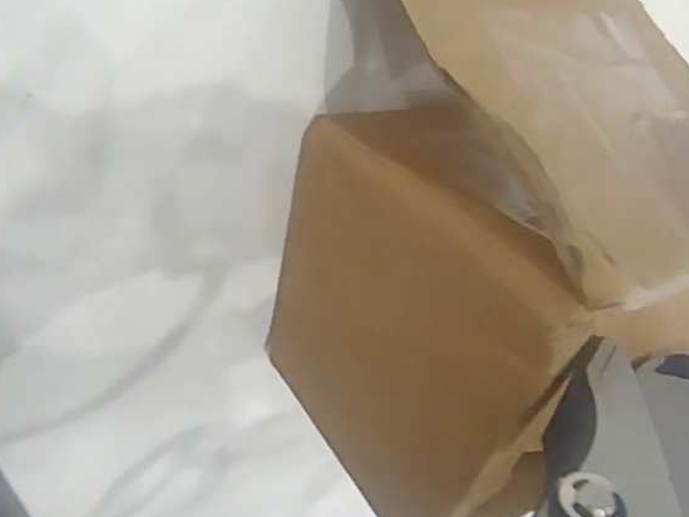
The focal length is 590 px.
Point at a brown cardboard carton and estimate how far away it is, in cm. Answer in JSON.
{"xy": [457, 246], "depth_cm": 11.1}
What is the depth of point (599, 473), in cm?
9.0
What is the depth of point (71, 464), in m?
0.18
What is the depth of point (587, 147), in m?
0.10
